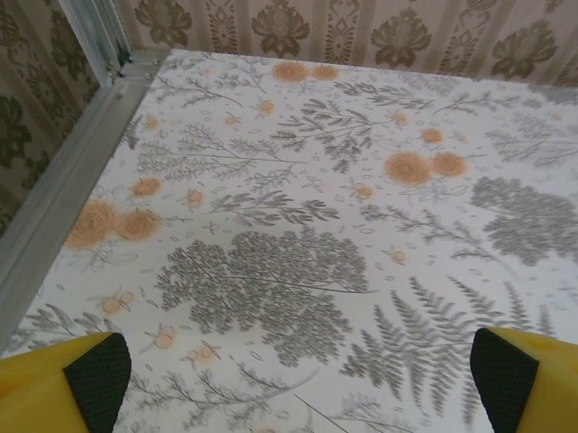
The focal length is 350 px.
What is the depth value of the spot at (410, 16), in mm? 380 millimetres
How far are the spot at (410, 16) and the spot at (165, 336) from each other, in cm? 39.6 centimetres
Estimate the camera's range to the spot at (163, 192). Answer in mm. 307 millimetres
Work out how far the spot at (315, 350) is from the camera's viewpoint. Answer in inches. 9.3 inches
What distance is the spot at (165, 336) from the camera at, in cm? 23.9 centimetres
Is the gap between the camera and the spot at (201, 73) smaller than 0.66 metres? Yep
